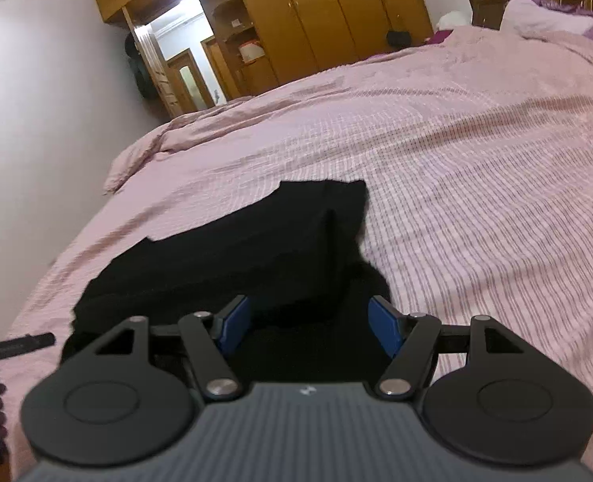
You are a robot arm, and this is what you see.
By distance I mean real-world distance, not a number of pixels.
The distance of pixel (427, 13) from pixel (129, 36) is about 10 ft.
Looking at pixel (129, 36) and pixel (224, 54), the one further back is pixel (224, 54).
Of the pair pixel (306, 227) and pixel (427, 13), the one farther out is pixel (427, 13).
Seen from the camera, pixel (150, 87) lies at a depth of 8 ft.
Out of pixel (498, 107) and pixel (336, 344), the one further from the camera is pixel (498, 107).
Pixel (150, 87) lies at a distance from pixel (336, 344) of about 10 ft.
